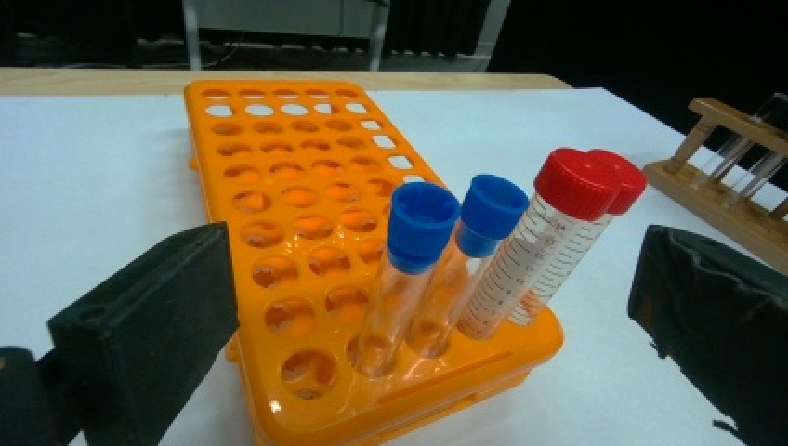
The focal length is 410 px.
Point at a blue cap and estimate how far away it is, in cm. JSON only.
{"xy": [424, 207], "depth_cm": 9.8}
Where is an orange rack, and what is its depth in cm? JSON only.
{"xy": [305, 158], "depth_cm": 22.5}
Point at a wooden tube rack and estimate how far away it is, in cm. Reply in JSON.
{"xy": [751, 223], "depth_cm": 35.5}
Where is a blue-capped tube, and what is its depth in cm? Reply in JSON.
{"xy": [497, 199], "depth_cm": 11.0}
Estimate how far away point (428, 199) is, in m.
0.098
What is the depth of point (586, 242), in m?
0.136
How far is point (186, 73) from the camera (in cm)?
40.8
